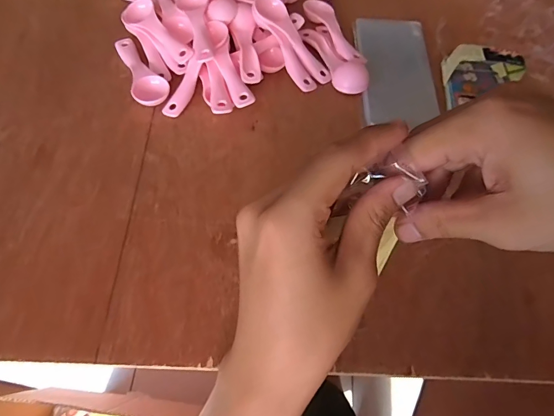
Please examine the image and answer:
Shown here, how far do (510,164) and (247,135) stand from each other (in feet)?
0.804

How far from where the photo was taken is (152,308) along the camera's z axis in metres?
0.284

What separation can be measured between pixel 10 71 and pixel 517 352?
0.535 m

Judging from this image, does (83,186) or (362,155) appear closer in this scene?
(362,155)

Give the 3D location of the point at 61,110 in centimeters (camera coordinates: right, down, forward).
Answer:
(-21.7, -9.8, 38.6)

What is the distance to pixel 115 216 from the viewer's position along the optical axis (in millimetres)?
323

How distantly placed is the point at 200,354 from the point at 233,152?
0.179 m

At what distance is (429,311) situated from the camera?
29.6 centimetres

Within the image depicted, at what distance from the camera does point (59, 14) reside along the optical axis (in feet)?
1.505

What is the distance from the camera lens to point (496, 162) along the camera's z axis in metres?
0.175

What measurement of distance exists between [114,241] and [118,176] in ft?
0.213

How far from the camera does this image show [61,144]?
36.4 centimetres

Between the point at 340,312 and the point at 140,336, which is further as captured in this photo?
the point at 140,336

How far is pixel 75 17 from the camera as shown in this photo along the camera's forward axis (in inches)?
17.87

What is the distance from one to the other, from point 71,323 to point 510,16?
1.863 feet

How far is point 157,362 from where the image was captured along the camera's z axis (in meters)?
0.266

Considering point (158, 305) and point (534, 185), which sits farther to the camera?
point (158, 305)

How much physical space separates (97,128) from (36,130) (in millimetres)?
59

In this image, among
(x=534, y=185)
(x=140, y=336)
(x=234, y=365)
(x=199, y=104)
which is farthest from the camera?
(x=199, y=104)

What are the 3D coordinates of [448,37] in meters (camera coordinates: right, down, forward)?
(0.196, -0.195, 0.457)

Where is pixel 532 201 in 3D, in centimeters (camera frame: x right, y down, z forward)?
(10.9, -0.3, 17.2)

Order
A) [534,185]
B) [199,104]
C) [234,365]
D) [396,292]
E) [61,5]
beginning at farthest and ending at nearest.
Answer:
[61,5], [199,104], [396,292], [234,365], [534,185]

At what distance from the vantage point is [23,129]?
0.372 m
